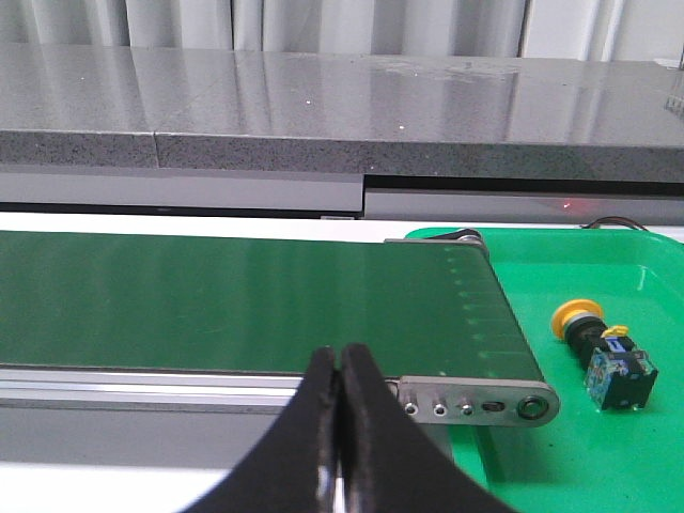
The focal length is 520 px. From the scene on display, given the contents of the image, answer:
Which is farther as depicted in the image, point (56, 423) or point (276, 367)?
point (56, 423)

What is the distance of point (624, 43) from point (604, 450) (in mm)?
1093

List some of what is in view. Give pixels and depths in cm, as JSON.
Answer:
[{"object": "button", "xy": [599, 346], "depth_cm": 34.7}, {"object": "green tray", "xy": [631, 448], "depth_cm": 31.3}]

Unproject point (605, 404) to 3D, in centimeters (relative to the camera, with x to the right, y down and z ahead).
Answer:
(16.9, 10.2, 33.6)

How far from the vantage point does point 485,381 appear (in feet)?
0.871

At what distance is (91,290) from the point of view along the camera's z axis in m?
0.334

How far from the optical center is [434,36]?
3.695 ft

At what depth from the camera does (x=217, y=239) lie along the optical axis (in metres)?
0.398

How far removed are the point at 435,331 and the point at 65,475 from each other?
219 mm

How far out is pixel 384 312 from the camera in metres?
0.318

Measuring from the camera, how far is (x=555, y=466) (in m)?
0.300

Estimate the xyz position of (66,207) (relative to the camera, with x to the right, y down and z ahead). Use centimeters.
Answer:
(-31.0, -4.1, 60.5)

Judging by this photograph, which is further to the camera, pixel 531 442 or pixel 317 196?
pixel 317 196

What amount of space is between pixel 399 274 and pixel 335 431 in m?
0.279

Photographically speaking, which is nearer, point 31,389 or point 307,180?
point 31,389

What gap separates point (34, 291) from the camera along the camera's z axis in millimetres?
331

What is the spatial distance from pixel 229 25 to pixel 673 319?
0.972 meters

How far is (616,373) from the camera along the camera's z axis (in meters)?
0.325
